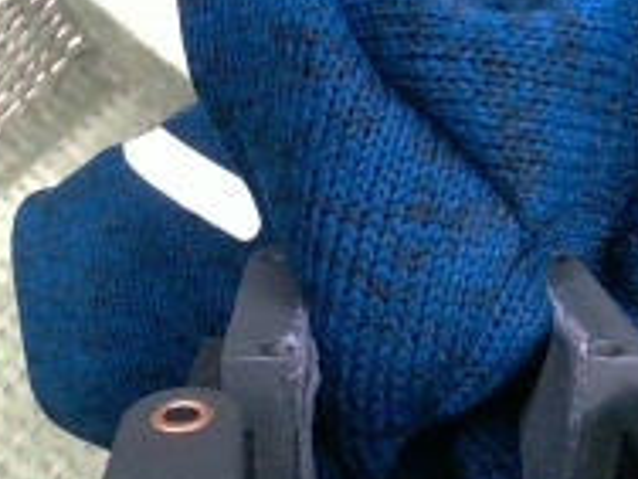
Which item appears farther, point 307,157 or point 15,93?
point 15,93

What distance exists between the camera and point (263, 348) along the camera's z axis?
7.9cm

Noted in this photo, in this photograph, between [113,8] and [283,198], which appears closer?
[283,198]

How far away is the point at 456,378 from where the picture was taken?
3.40 inches

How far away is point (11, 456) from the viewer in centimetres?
35.3

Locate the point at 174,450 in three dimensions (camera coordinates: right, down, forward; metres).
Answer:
(-0.013, 0.019, 0.067)

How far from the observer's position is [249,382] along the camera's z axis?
0.252 feet

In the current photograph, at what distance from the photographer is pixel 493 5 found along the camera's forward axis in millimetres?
89

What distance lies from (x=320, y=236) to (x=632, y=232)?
0.141 feet

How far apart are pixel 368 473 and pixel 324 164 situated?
40 mm

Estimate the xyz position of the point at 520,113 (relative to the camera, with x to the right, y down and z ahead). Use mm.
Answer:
(23, -14, 82)

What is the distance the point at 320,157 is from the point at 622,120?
0.037 metres

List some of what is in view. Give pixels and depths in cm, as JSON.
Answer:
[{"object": "blue knit", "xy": [473, 120], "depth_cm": 8.3}]

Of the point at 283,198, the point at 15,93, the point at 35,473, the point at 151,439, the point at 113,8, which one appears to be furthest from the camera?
the point at 15,93

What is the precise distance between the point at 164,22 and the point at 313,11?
1.211 feet

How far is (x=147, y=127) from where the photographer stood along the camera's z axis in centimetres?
40.1

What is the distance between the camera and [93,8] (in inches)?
12.69

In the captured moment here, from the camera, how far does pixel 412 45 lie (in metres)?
0.082
